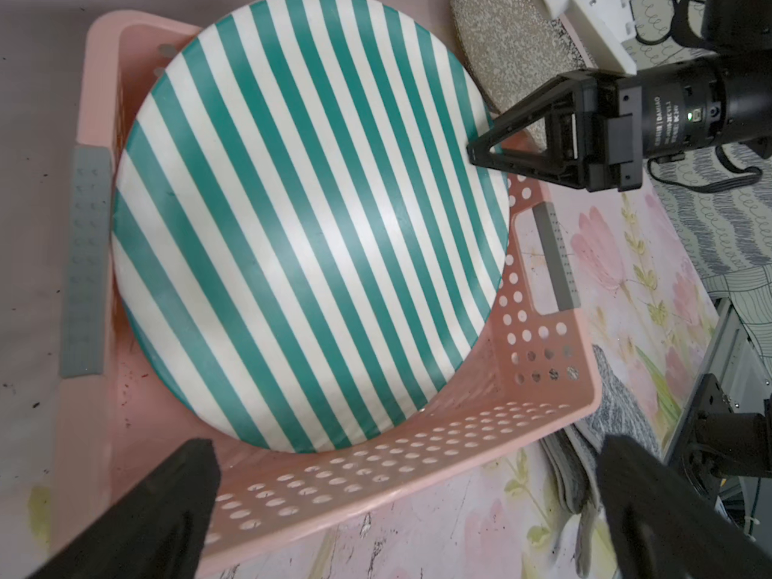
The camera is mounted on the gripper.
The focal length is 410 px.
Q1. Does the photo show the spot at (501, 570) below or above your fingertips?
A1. The spot at (501, 570) appears below the fingertips in the photo.

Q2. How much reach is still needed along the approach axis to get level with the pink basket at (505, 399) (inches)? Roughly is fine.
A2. 7 in or so.

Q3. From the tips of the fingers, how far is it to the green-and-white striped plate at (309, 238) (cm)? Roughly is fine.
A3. I'd put it at 15 cm.

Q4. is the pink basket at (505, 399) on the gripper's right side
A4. yes

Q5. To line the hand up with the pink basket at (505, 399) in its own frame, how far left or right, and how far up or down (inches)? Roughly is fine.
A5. Move the gripper 3 in right and 7 in down.

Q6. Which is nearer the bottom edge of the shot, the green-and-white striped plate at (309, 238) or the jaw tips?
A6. The jaw tips are nearer the bottom of the shot than the green-and-white striped plate at (309, 238).

